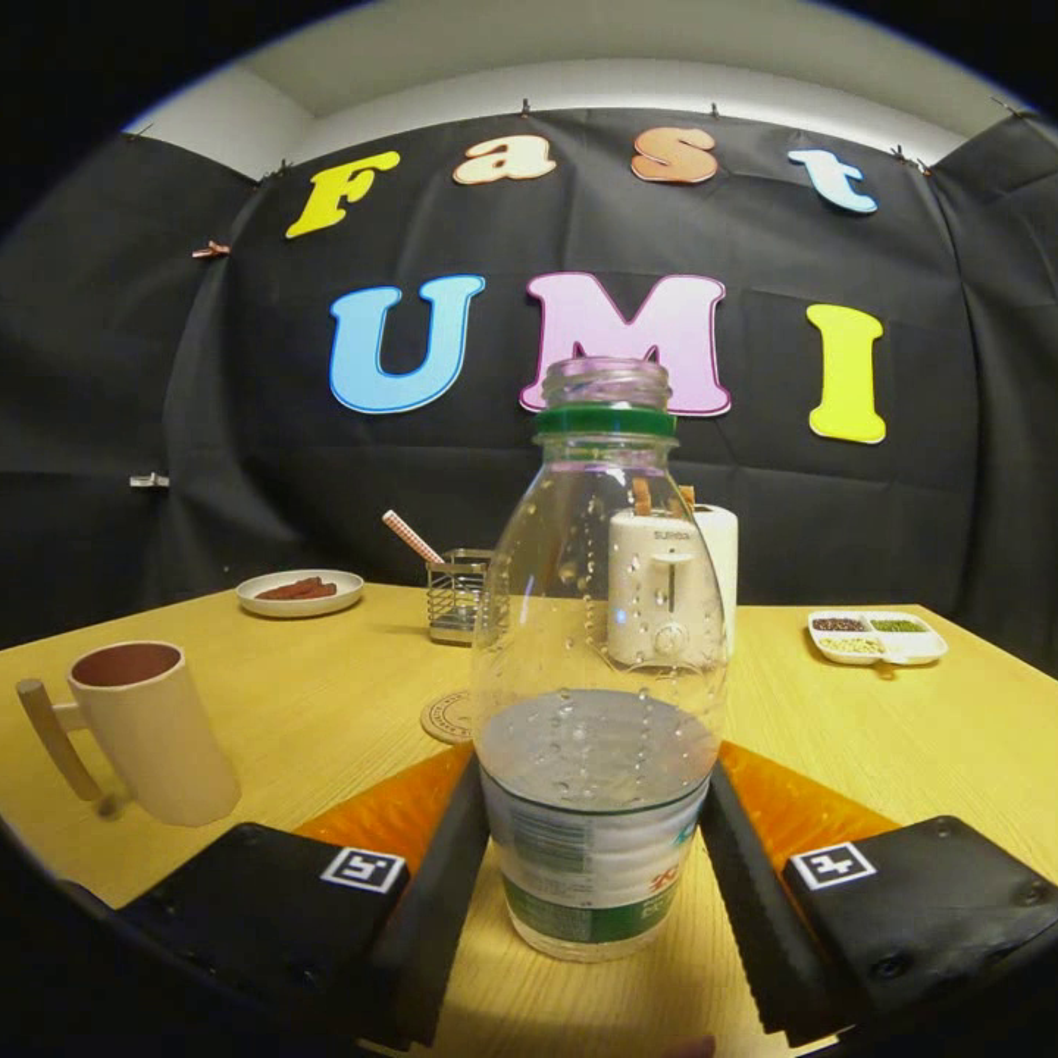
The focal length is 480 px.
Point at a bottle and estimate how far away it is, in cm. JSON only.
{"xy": [601, 637], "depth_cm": 9.6}
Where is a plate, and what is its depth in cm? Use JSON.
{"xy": [281, 607], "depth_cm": 53.7}
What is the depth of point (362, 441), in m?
0.799
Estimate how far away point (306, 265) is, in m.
0.768
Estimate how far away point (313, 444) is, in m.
0.816
